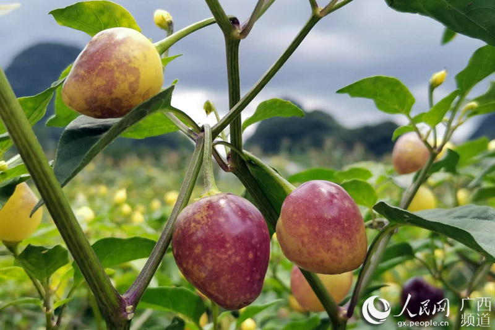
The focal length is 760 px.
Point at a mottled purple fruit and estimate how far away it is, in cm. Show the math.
Position in the image: (223, 248)
Edge pixels: (206, 197), (241, 308)
Size in pixels = √((241 − 206)² + (308 − 197)²) = 116 px
Physical size ≈ 2.7 cm
Depth = focal length × physical size / size in pixels = 760 × 2.7 / 116 = 17.7 cm
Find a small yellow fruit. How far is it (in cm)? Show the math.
Position in the image: (114, 74)
Edge pixels: (67, 105), (153, 46)
Size in pixels = √((153 − 67)² + (105 − 46)²) = 104 px
Physical size ≈ 2.5 cm
Depth = focal length × physical size / size in pixels = 760 × 2.5 / 104 = 18.3 cm
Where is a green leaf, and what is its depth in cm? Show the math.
Position in the image: (98, 135)
Edge pixels: (53, 165), (173, 87)
Size in pixels = √((173 − 53)² + (165 − 87)²) = 143 px
Physical size ≈ 3.4 cm
Depth = focal length × physical size / size in pixels = 760 × 3.4 / 143 = 18.1 cm
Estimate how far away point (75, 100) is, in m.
0.181
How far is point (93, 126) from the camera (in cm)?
19.0
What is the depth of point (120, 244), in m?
0.239
